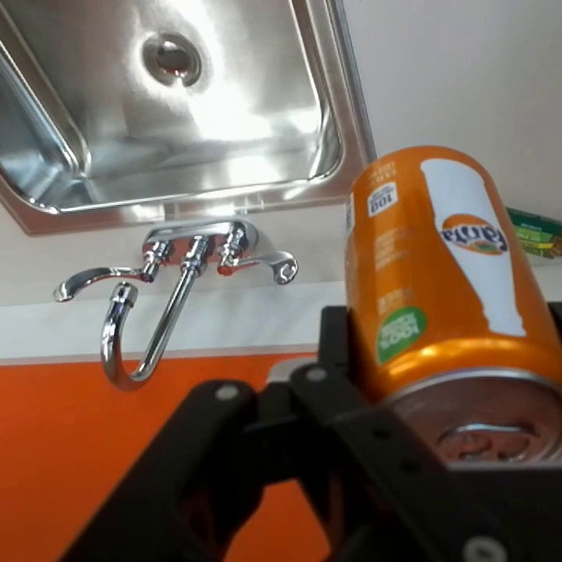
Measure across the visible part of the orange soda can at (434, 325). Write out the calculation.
Real size ≈ 5.2 cm
Edges: (356, 358), (536, 283)
Size in the image = sqrt((536 - 356)^2 + (358 - 283)^2) = 195 px
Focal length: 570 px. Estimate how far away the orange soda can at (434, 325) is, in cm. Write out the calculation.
Distance from the camera = focal length * real size / size in the image = 570 * 5.2 / 195 = 15.2 cm
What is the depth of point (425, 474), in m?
0.084
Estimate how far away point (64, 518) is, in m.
0.608
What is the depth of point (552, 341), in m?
0.135
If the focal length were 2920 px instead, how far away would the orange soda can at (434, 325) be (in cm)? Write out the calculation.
Distance from the camera = focal length * real size / size in the image = 2920 * 5.2 / 195 = 77.9 cm
